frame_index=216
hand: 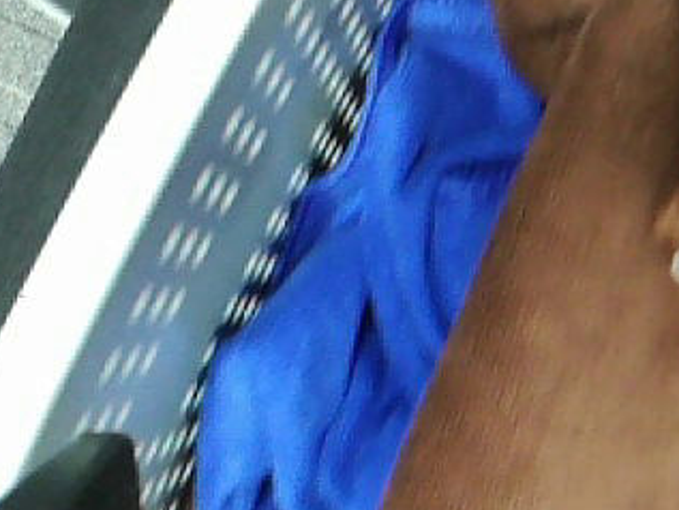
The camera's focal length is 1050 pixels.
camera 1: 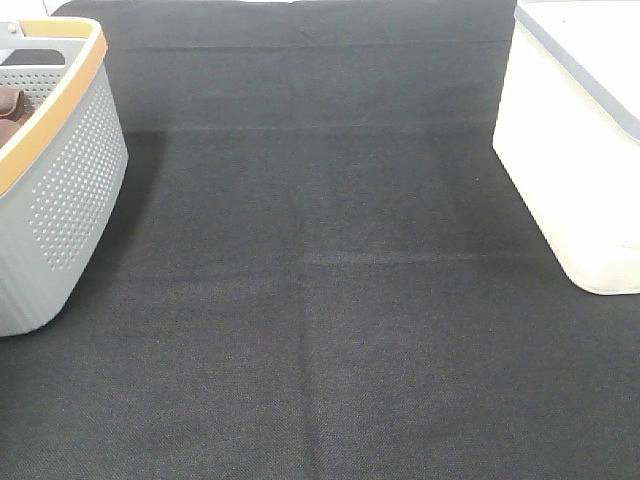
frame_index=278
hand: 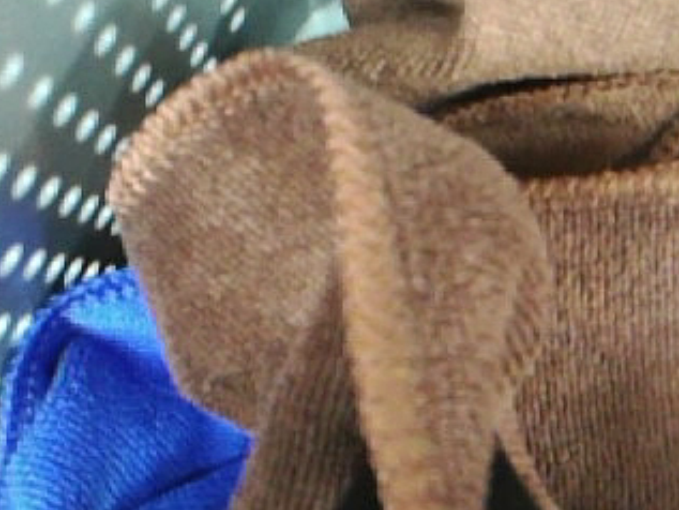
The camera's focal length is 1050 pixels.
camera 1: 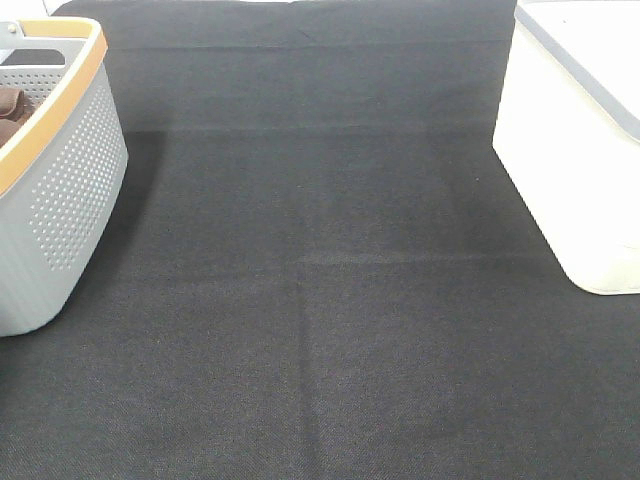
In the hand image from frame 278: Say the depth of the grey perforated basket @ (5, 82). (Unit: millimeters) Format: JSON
{"result_mm": 118}
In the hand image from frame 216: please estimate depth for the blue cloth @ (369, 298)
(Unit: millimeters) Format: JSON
{"result_mm": 229}
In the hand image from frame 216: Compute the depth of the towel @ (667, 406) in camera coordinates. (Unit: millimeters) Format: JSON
{"result_mm": 200}
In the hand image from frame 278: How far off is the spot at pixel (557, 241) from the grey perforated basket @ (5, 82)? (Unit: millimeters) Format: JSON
{"result_mm": 87}
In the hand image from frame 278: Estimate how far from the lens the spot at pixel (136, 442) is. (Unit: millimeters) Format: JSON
{"result_mm": 164}
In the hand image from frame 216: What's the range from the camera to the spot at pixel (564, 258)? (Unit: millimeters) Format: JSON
{"result_mm": 193}
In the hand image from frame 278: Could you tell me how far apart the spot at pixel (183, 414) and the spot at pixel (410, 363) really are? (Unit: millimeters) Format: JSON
{"result_mm": 85}
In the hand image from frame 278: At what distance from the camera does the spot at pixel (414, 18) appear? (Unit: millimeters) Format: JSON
{"result_mm": 164}
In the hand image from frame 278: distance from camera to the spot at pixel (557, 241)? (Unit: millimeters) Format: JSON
{"result_mm": 166}
